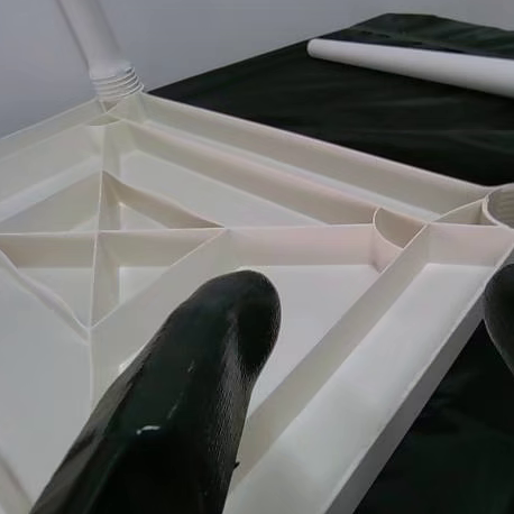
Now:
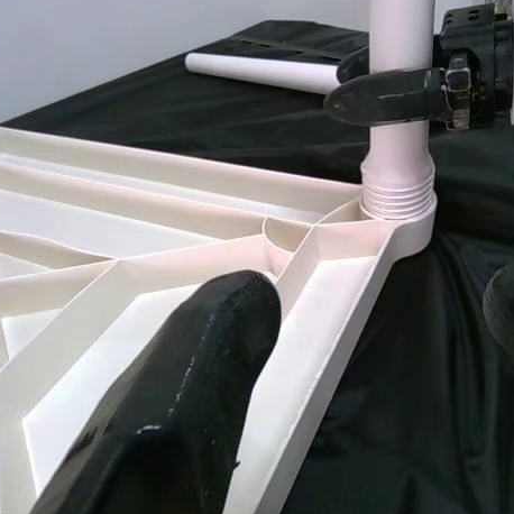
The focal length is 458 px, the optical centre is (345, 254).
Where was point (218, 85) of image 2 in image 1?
[338, 70]
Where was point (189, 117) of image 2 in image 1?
[309, 97]
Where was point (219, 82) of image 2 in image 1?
[339, 67]
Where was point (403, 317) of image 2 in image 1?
out of view
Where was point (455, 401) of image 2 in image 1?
out of view
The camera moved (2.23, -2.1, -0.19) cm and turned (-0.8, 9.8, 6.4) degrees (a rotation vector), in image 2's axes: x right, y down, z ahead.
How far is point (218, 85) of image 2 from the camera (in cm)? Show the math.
Match in image 1: (338, 70)
Lens distortion: small
Without the rotation = (338, 70) rotated by (0.8, -9.8, -6.4) degrees = (237, 65)
Disparity in y = 65 - 85 = -20 px
Pixels from centre = 65 - 254 = -189 px
Depth = (focal length * move down - pixels from centre * move ahead) / disparity = (458 * (-2.1) - (-189) * (-0.19)) / (-20) = (-961.8 - 35.91) / (-20) = -997.71 / (-20) = 49.9 cm
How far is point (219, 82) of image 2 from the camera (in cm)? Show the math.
Match in image 1: (339, 67)
Lens distortion: small
Without the rotation = (339, 67) rotated by (0.8, -9.8, -6.4) degrees = (238, 62)
Disparity in y = 62 - 82 = -20 px
Pixels from centre = 62 - 254 = -192 px
Depth = (focal length * move down - pixels from centre * move ahead) / disparity = (458 * (-2.1) - (-192) * (-0.19)) / (-20) = (-961.8 - 36.48) / (-20) = -998.28 / (-20) = 49.9 cm
